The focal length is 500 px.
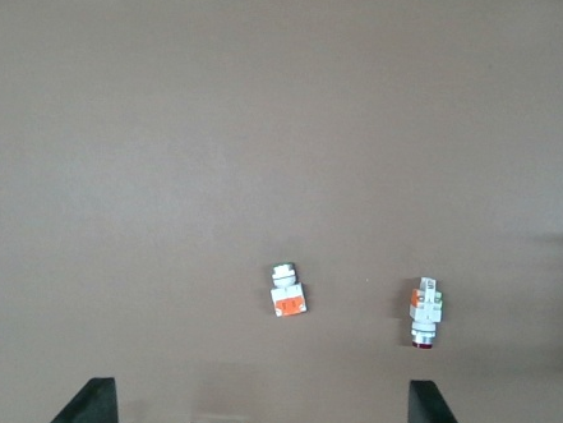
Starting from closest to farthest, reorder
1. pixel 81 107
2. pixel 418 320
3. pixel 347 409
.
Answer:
pixel 418 320 < pixel 347 409 < pixel 81 107

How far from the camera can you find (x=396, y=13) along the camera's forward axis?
0.63 m

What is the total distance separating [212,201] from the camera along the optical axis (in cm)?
64.0

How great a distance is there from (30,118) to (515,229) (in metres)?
0.65

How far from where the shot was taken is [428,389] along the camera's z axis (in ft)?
0.46

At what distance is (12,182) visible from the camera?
0.66 m

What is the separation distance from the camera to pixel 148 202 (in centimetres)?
64.6

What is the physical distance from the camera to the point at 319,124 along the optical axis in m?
0.63

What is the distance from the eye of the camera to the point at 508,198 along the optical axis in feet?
2.01

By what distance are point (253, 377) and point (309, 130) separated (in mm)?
322

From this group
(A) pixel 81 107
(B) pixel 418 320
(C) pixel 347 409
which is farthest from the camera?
(A) pixel 81 107

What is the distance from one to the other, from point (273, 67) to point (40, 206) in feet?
1.17

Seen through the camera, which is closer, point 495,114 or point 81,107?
point 495,114

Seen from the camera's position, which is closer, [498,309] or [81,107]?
[498,309]

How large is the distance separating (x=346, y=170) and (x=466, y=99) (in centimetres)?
17.7

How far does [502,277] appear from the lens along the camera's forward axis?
1.994 feet

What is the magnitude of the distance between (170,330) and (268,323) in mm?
127

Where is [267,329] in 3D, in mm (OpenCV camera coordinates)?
(-18, 149, 627)

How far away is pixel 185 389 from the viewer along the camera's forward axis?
631mm

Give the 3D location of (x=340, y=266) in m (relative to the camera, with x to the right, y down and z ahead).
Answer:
(0.074, 0.070, 0.624)

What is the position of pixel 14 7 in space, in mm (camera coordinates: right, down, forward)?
(-358, -274, 674)

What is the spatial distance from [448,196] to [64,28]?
0.55 metres
